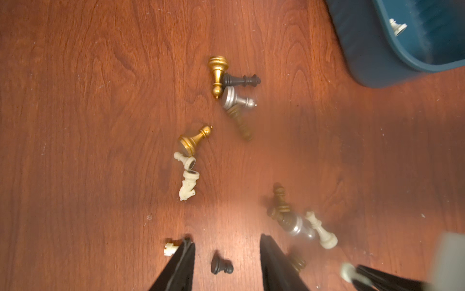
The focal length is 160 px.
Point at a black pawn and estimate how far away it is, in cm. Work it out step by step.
Position in the image: (220, 265)
Edge pixels: (211, 262), (231, 273)
Apparent size = √((231 − 211)² + (273 − 262)²) = 23 px
Actual size ≈ 2.6 cm
Depth = focal length × actual size ÷ apparent size = 160 × 2.6 ÷ 23 = 18.1 cm
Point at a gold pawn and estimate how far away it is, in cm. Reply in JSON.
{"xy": [218, 66], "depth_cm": 19.2}
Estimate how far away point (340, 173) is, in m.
0.217
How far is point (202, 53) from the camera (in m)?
0.212
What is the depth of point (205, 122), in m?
0.202
